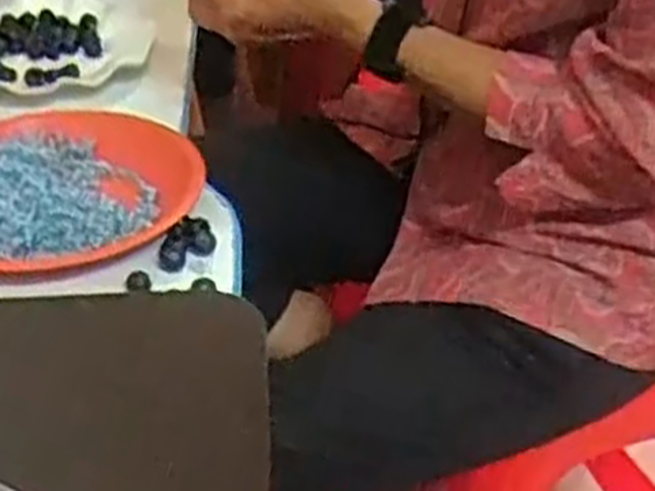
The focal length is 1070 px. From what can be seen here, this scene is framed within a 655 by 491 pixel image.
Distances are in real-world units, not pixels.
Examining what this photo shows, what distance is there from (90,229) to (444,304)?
0.259 metres

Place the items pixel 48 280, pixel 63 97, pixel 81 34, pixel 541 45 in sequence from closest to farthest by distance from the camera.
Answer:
pixel 48 280
pixel 541 45
pixel 63 97
pixel 81 34

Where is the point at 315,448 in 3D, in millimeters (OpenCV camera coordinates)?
(-8, 146, 771)

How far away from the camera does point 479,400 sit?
0.757m

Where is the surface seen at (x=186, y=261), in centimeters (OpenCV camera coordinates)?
(-8.9, 1.0, 68.1)

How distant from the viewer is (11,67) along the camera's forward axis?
2.993 feet

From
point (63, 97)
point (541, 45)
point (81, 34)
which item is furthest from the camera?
point (81, 34)

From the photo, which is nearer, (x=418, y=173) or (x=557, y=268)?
(x=557, y=268)

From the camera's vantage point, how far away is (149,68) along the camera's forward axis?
90.9 cm

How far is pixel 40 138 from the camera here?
2.548ft

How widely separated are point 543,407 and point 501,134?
0.665 ft

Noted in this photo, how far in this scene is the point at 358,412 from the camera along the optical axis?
0.760 metres

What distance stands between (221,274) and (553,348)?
246mm

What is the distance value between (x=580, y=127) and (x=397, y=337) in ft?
0.646

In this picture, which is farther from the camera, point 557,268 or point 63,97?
point 63,97

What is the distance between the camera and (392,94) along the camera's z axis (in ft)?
2.780

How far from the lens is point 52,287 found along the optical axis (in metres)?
0.646

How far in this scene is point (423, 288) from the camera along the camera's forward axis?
2.622 ft

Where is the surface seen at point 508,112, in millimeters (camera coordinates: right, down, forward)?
(120, -89, 707)

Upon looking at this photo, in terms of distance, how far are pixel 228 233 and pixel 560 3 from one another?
27.4cm

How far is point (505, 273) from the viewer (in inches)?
30.85

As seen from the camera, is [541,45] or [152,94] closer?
[541,45]

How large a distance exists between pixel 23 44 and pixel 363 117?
30.9 centimetres
